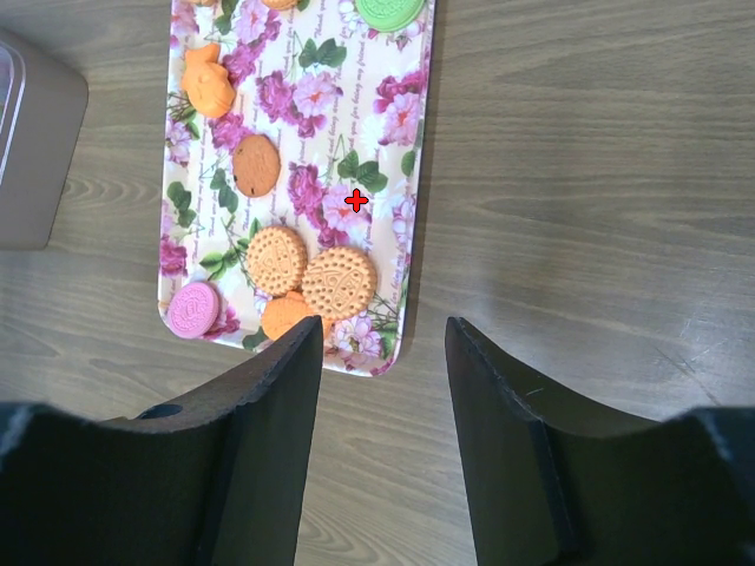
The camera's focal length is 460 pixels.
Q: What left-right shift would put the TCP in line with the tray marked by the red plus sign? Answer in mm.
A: 16 left
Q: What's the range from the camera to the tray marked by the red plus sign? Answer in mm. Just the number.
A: 300
